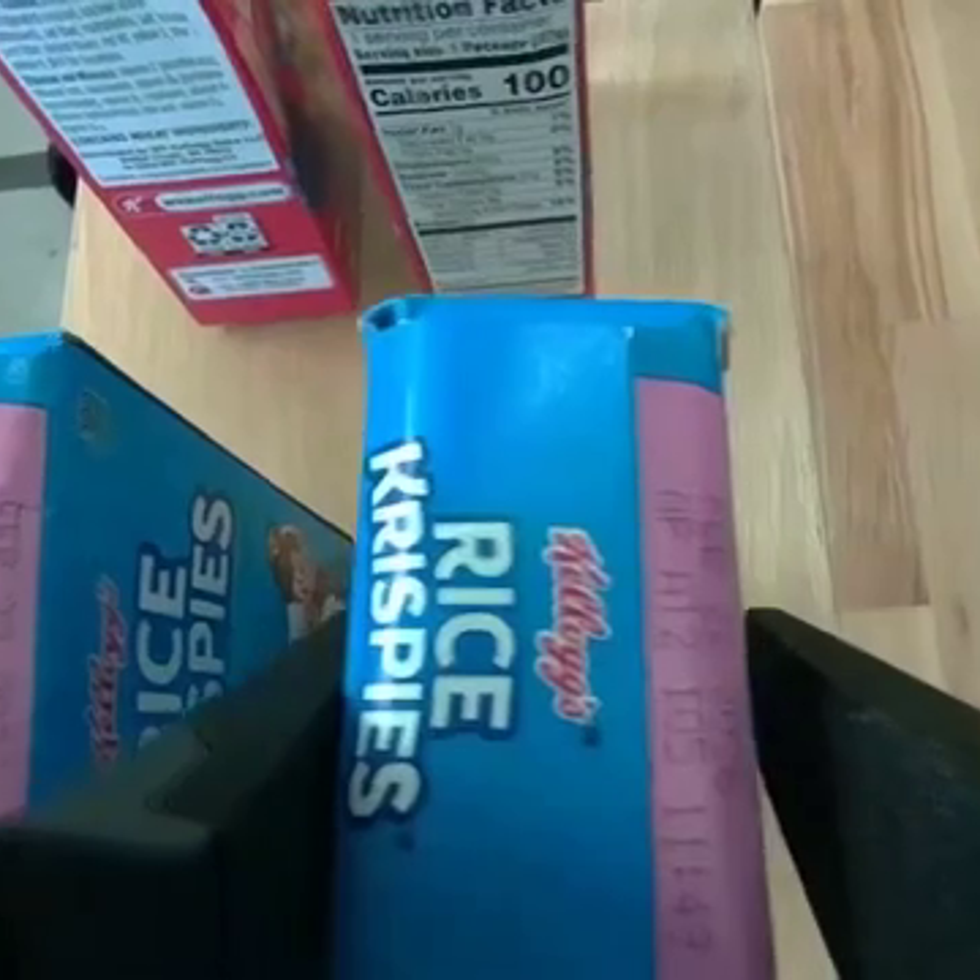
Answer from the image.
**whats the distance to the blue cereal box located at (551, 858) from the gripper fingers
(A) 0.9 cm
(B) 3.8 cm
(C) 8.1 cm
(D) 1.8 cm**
B

